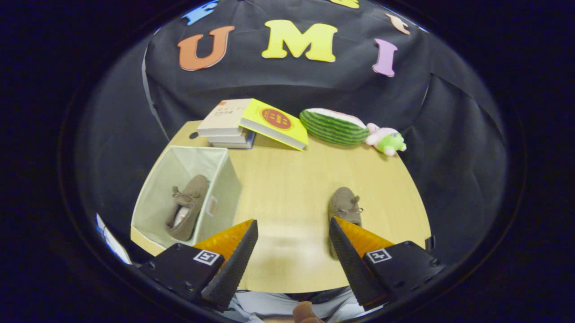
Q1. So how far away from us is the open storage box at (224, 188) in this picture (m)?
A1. About 0.29m from the camera.

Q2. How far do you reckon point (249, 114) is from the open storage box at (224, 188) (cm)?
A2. My estimate is 31cm.

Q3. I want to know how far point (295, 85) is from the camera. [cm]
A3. I'd say 63cm.

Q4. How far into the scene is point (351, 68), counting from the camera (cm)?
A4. It's roughly 54cm from the lens.

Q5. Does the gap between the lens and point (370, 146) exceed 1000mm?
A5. no

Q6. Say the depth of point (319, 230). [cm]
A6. Maybe 34cm.

